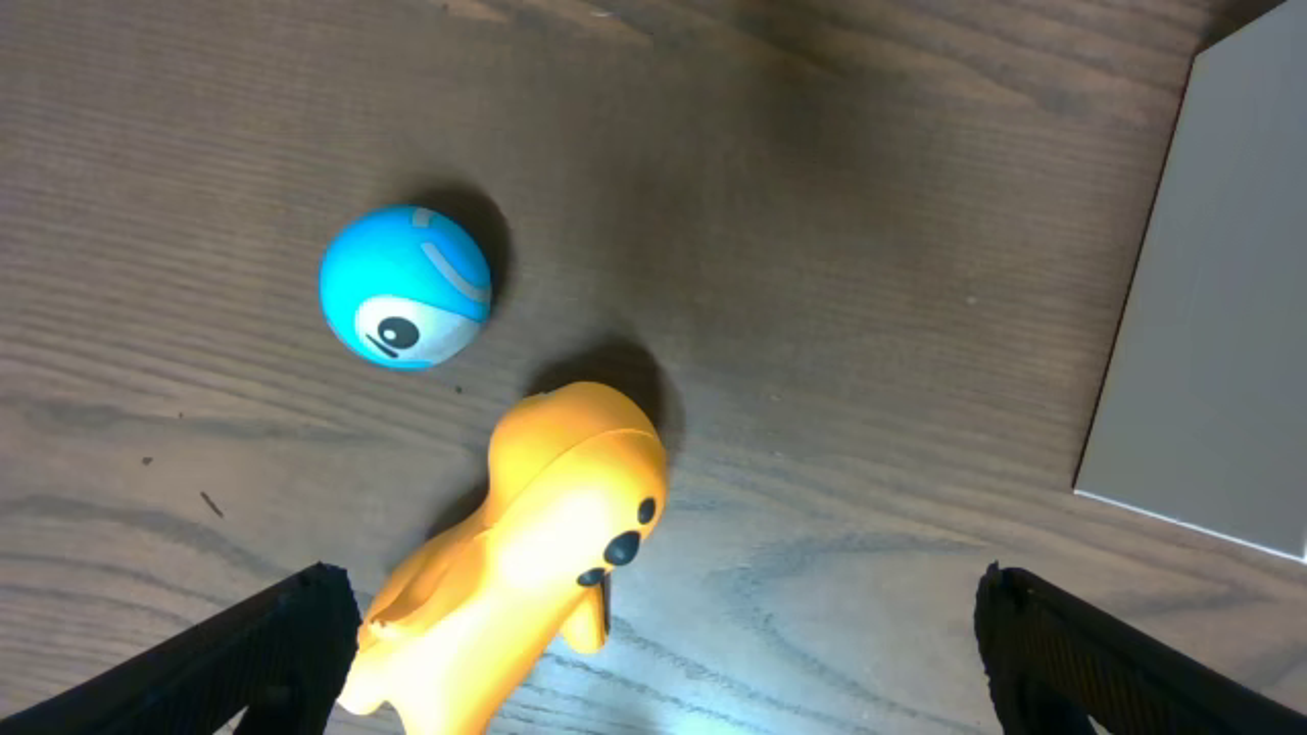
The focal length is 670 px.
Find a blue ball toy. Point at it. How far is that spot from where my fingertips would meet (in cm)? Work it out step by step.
Where the fingertips would meet: at (652, 603), depth ≈ 9.5 cm
Blue ball toy: at (405, 272), depth ≈ 21.8 cm
Forward = object depth - fingertip depth = 21.8 - 9.5 = 12.3 cm
Right of the fingertips ≈ -8.3 cm
Down from the fingertips ≈ -6.5 cm
Total distance = √(forward² + right² + down²) = √(12.3² + (-8.3)² + (-6.5)²) = 16.2 cm
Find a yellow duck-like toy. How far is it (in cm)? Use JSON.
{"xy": [497, 589], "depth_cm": 20.9}
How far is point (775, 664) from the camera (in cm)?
27.3
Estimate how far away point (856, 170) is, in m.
0.27
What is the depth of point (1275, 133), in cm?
20.6
